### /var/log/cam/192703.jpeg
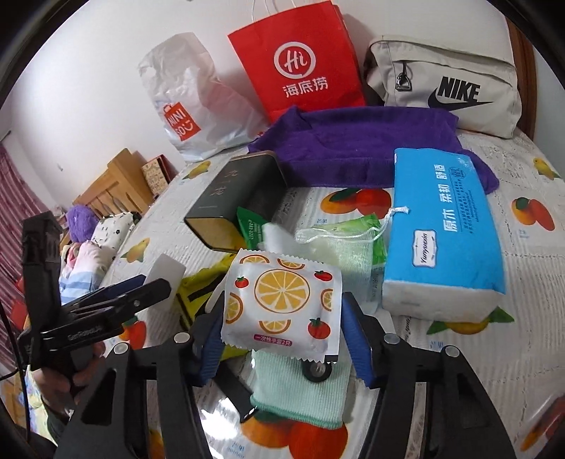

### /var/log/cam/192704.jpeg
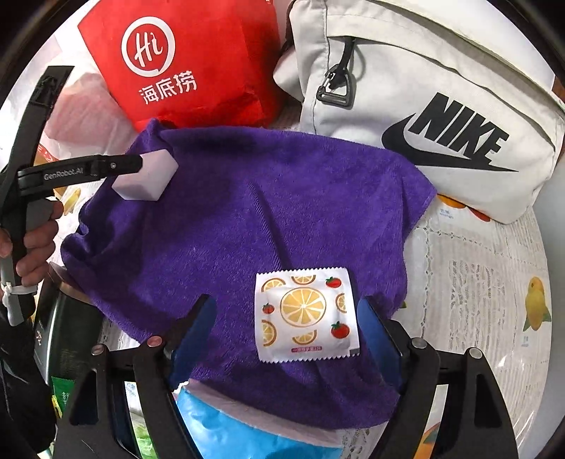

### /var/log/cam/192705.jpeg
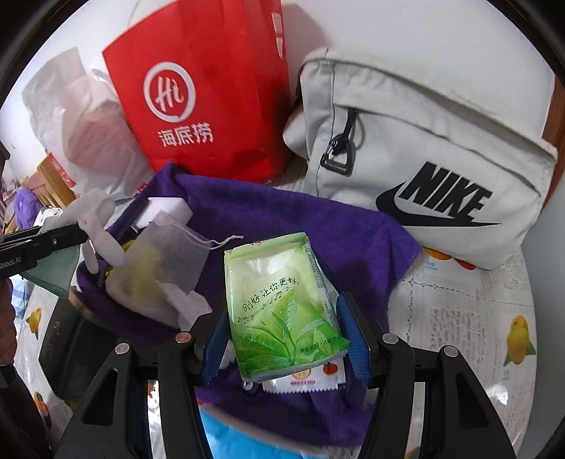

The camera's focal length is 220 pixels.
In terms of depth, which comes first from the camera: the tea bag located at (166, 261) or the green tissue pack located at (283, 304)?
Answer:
Should be the green tissue pack.
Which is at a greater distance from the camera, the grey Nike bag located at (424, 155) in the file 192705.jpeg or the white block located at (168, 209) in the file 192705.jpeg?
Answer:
The white block is more distant.
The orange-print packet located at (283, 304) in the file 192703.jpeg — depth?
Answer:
Depth: 4.1 in.
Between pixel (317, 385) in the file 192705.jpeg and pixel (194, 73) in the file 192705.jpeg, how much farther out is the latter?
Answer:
About 1.3 in.
